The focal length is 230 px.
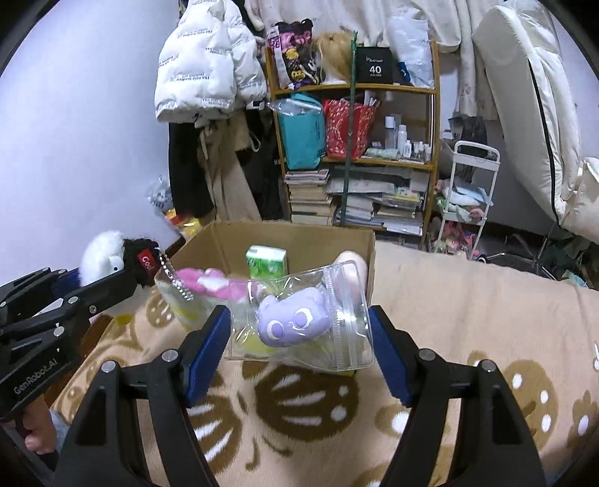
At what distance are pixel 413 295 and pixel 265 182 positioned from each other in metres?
0.966

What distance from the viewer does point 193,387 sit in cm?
6.3

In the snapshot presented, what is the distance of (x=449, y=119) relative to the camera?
686 mm

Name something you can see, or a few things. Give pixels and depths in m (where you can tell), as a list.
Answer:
- clear zip bag [300,318]
- open cardboard box [300,240]: 0.314 m

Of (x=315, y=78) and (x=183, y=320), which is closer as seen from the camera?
(x=183, y=320)

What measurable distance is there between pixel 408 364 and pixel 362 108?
0.922 meters

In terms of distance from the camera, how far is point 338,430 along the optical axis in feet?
0.609

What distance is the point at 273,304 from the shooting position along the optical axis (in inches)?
4.75

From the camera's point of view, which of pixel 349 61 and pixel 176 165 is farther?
pixel 176 165

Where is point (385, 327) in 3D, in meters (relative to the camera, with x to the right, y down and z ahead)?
(0.038, 0.035, 0.092)

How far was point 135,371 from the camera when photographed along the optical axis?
0.062m

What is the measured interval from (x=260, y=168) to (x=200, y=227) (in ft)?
1.354

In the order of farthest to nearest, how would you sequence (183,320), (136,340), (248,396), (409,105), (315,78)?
(409,105)
(315,78)
(136,340)
(183,320)
(248,396)

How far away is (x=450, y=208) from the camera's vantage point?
719mm

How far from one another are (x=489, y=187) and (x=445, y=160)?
28.6cm

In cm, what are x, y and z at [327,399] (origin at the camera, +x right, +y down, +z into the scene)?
(3.2, 16.9, 21.8)

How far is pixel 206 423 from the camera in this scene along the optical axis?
0.195 metres

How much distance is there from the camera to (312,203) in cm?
107.3
